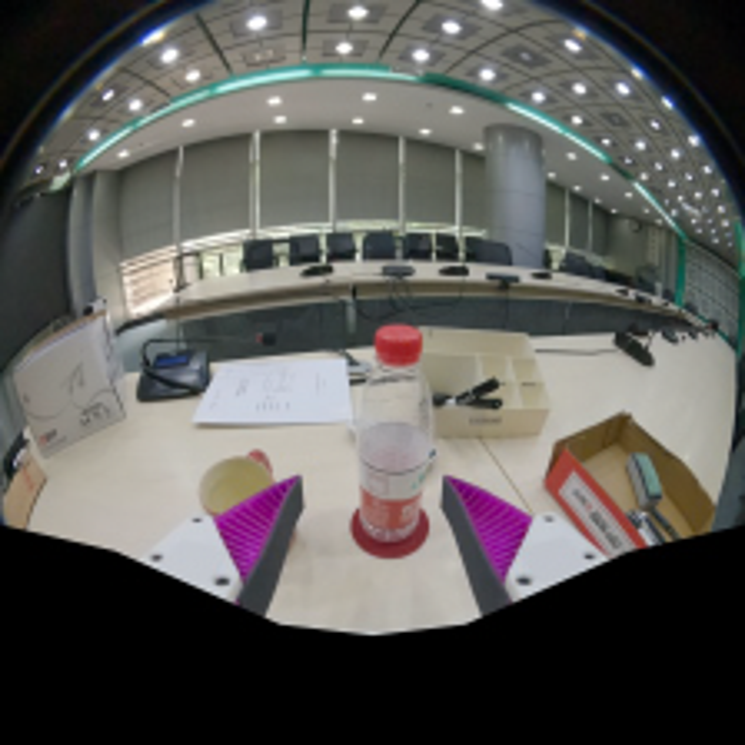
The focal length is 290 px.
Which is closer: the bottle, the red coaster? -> the bottle
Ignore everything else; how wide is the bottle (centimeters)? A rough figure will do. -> About 5 cm.
